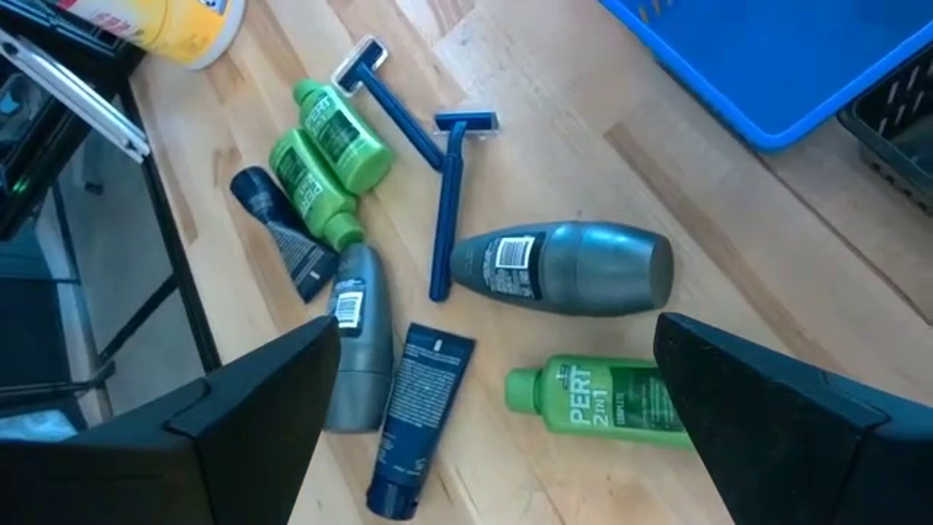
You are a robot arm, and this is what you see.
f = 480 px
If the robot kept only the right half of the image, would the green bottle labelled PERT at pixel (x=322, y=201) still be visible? no
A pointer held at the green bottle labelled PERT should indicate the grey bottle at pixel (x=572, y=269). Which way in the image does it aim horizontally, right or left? right
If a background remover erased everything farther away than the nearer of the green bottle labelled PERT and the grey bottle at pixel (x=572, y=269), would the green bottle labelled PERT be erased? yes
